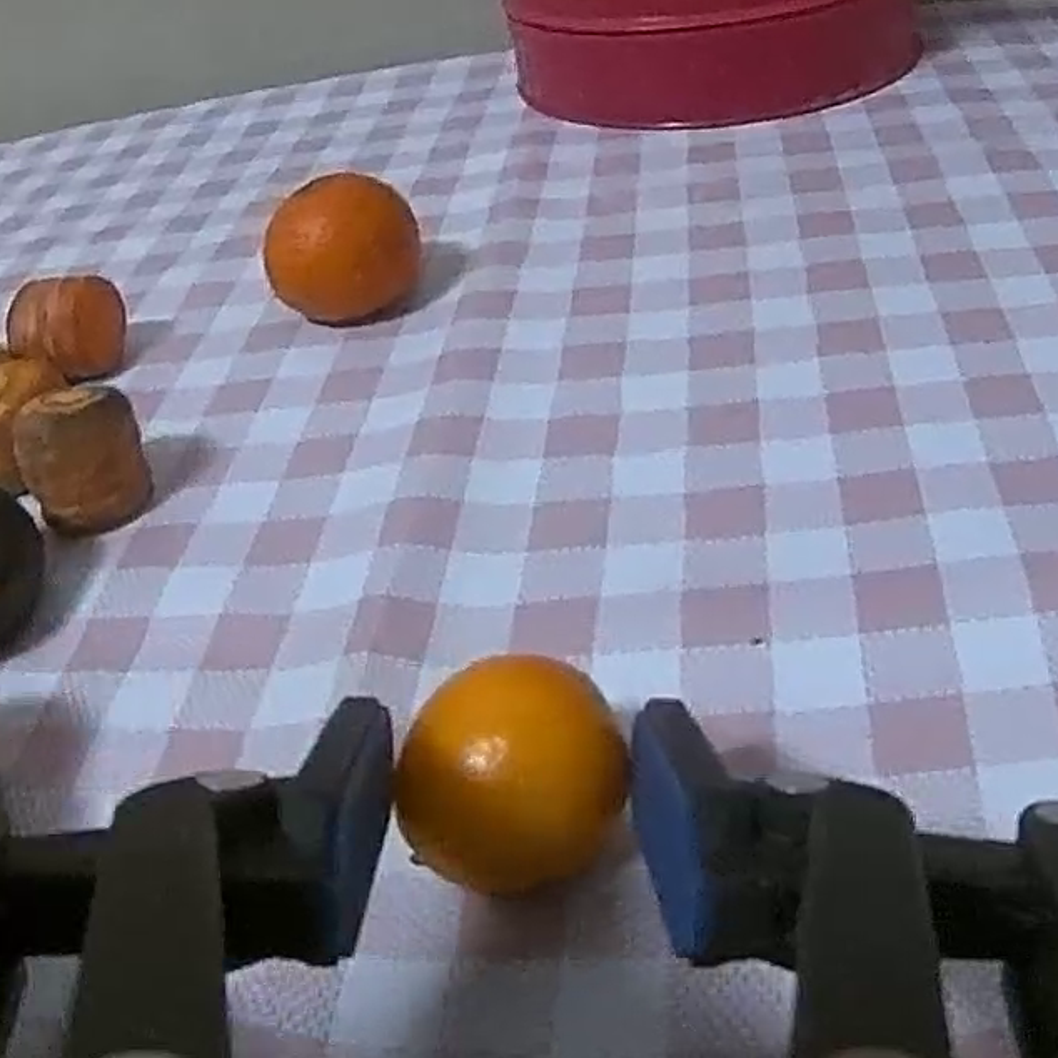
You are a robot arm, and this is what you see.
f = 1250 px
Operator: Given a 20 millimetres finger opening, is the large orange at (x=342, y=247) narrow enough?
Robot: no
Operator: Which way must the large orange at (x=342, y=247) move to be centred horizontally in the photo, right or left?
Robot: right
